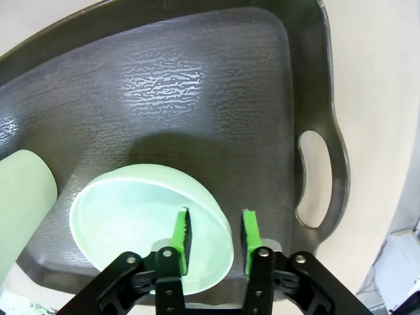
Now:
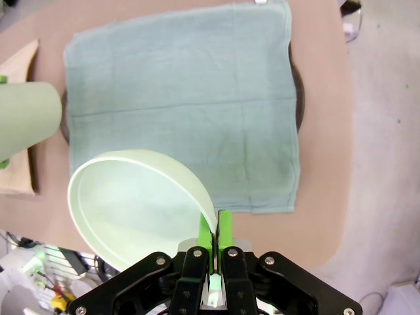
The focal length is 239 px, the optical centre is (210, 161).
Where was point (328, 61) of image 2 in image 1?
[390, 90]
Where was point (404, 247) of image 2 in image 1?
[404, 197]
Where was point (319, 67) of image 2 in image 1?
[373, 105]
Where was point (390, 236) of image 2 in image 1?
hidden
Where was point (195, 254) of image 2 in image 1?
on the gripper
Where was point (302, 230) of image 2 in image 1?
hidden
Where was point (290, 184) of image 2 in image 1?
hidden
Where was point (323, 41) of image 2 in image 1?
[386, 47]
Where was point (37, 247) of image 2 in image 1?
hidden
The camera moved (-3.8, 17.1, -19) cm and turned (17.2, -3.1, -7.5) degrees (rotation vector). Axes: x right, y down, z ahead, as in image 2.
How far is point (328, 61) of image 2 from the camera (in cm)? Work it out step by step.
Same point in image 1: (390, 90)
Lens distortion: too large to triangulate
Depth by eye: about 33.5 cm
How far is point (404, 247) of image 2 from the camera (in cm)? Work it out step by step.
Same point in image 1: (404, 197)
Lens distortion: too large to triangulate
Depth by eye: about 123.8 cm
